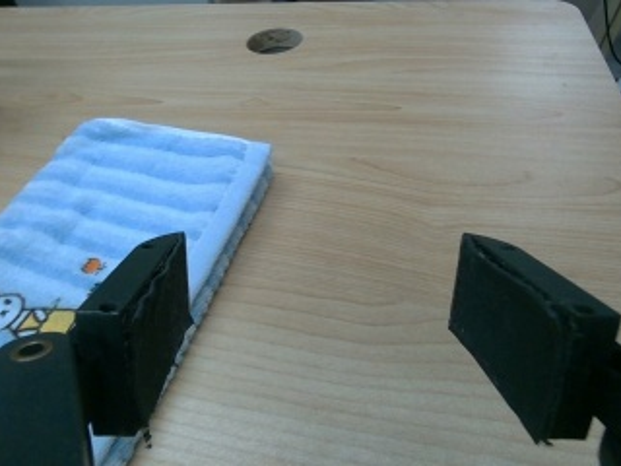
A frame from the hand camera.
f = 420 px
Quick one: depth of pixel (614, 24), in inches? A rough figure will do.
46
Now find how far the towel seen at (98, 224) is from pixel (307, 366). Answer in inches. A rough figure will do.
5
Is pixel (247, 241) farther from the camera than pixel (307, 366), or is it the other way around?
pixel (247, 241)
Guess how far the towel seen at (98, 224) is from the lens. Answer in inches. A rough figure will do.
8
